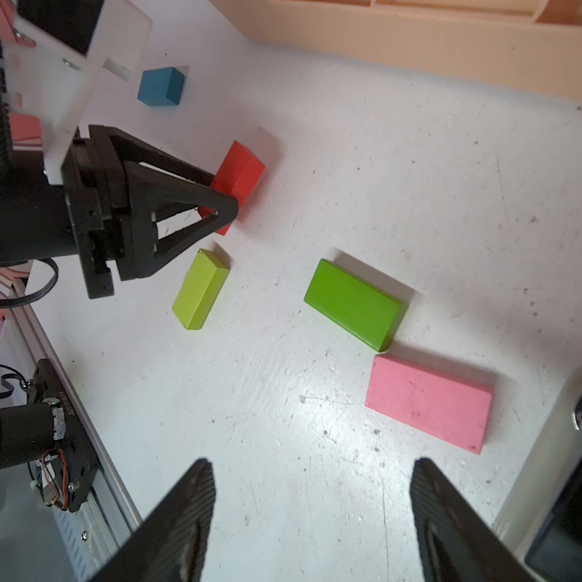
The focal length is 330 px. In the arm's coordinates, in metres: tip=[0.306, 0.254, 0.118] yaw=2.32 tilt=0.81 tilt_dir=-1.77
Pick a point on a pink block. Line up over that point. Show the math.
Pink block: pixel (420, 396)
Going straight down, the gripper lands at: (410, 420)
Error right in the image ≈ 0.005 m
Error up in the image ≈ 0.012 m
Image right, in the arm's axes = (cos(yaw), sin(yaw)) = (cos(2.32), sin(2.32)) = (-0.681, 0.732)
Image up, in the arm's axes = (-sin(yaw), cos(yaw)) = (-0.732, -0.681)
Move = error right · image right + error up · image up = 0.005 · (-0.681, 0.732) + 0.012 · (-0.732, -0.681) = (-0.012, -0.005) m
Goal = tip + move = (0.306, 0.254) + (-0.012, -0.005) = (0.294, 0.249) m
Distance to move = √((-0.012)² + (-0.005)²) = 0.013 m
Lined up before moving (within 0.02 m)? 0.013 < 0.02, so yes
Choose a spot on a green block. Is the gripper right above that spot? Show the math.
Green block: pixel (346, 299)
Going straight down, the gripper lands at: (410, 420)
Error right in the image ≈ -0.038 m
Error up in the image ≈ 0.062 m
Image right, in the arm's axes = (cos(yaw), sin(yaw)) = (cos(2.32), sin(2.32)) = (-0.681, 0.732)
Image up, in the arm's axes = (-sin(yaw), cos(yaw)) = (-0.732, -0.681)
Move = error right · image right + error up · image up = -0.038 · (-0.681, 0.732) + 0.062 · (-0.732, -0.681) = (-0.020, -0.070) m
Goal = tip + move = (0.306, 0.254) + (-0.020, -0.070) = (0.286, 0.184) m
Distance to move = √((-0.020)² + (-0.070)²) = 0.073 m
Lined up (within 0.02 m)? 0.073 ≥ 0.02, so no
